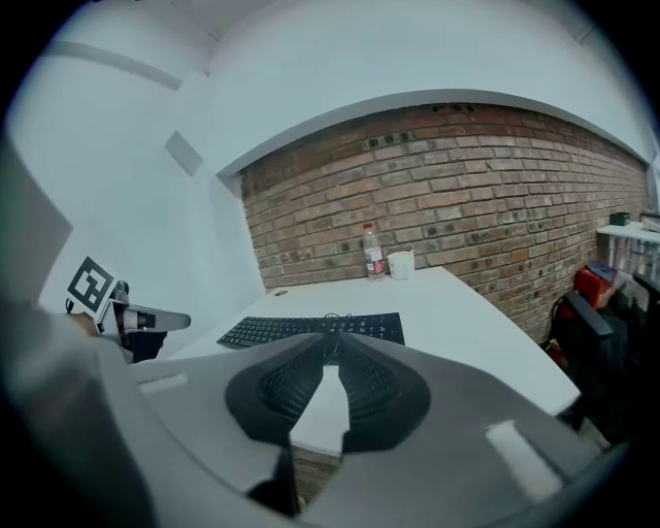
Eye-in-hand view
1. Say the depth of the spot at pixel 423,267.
59.3 centimetres
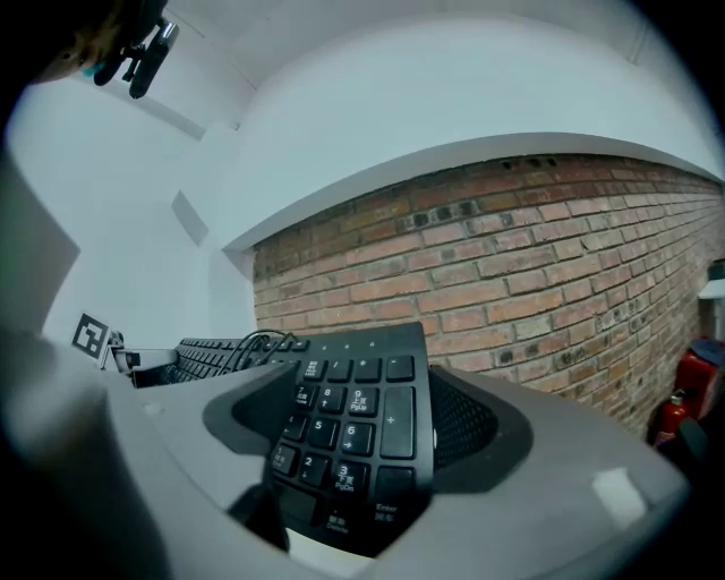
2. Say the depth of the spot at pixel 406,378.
8.1 centimetres
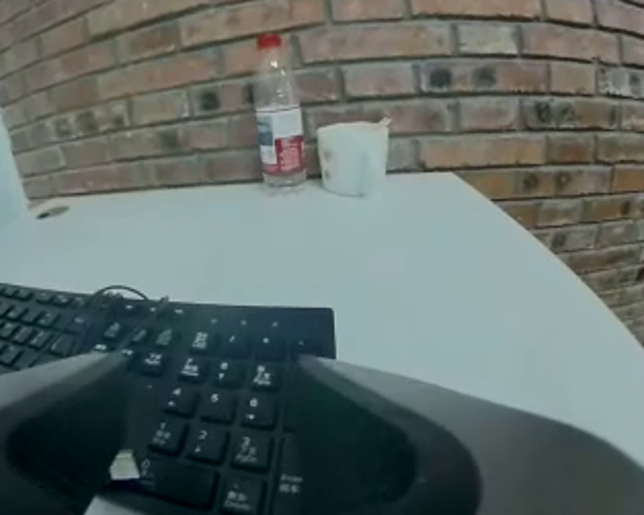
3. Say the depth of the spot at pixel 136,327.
17.2 centimetres
